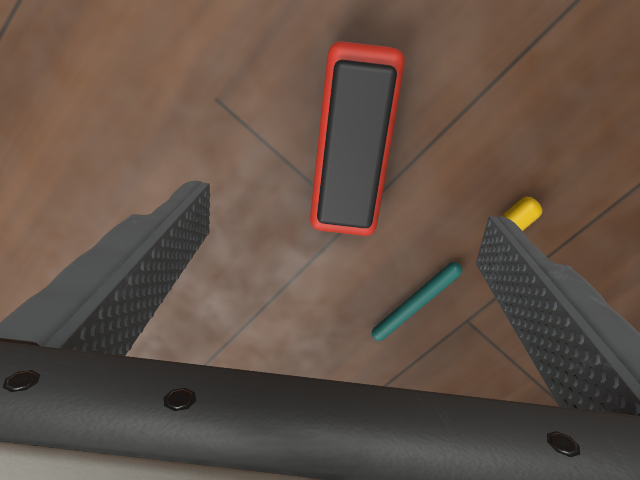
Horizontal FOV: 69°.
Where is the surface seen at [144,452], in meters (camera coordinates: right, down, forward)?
(-0.023, 0.028, 0.061)

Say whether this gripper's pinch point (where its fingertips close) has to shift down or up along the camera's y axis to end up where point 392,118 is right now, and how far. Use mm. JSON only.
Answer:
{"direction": "up", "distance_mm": 73}

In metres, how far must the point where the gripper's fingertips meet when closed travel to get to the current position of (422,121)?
0.172

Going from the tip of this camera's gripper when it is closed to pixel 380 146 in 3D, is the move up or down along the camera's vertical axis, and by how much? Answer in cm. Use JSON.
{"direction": "up", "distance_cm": 5.4}

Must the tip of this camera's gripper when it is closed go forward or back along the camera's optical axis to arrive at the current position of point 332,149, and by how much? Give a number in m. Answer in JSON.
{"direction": "forward", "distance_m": 0.100}

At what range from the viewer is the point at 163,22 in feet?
1.067

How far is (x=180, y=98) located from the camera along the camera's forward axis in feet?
1.133

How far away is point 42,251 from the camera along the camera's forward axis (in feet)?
1.318

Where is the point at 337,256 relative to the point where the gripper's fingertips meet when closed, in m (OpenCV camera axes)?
(0.003, 0.021, 0.184)

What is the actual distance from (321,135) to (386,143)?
0.044 metres

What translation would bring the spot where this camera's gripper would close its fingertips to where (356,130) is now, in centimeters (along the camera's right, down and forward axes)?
(1.2, -6.4, 9.4)

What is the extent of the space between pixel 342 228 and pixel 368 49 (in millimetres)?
121

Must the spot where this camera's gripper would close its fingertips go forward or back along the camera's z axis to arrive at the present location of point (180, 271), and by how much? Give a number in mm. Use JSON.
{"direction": "back", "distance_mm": 34}

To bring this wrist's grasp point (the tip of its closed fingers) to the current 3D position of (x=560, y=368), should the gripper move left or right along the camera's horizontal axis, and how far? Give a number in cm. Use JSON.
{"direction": "right", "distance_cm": 5.6}

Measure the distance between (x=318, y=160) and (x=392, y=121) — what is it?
0.184ft

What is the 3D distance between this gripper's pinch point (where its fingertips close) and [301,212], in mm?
173

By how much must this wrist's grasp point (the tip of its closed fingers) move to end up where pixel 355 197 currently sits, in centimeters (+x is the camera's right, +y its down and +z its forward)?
(1.3, -2.2, 11.3)

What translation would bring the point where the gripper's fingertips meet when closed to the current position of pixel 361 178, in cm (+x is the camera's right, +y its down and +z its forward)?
(1.7, -3.5, 10.7)

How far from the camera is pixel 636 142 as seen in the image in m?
0.345

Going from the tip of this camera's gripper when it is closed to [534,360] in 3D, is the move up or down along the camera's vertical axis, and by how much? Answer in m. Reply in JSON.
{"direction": "down", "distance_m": 0.045}
